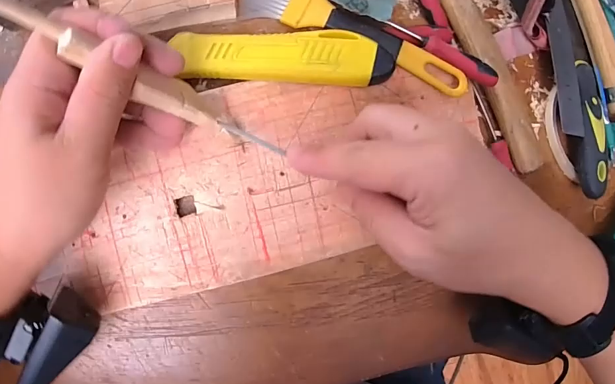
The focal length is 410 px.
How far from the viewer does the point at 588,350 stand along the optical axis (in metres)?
0.18

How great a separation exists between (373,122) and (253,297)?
0.422ft

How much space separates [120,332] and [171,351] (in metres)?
0.04

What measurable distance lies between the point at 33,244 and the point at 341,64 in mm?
189

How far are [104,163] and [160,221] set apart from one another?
78mm

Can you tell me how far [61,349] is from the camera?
0.585 feet

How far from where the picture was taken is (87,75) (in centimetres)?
14.7

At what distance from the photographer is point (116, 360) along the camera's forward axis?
9.13 inches

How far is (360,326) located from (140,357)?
0.15m

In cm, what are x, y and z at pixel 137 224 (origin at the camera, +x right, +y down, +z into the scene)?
(-10.0, 1.8, 22.6)

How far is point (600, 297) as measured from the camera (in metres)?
0.17

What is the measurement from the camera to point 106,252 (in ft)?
0.73

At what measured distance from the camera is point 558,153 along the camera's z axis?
0.916 feet

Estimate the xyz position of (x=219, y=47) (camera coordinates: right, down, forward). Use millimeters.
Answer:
(-50, -87, 229)

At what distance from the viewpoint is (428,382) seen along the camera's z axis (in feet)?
1.37

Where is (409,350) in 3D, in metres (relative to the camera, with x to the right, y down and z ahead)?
(0.074, 0.109, 0.264)

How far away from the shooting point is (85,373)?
0.23 m
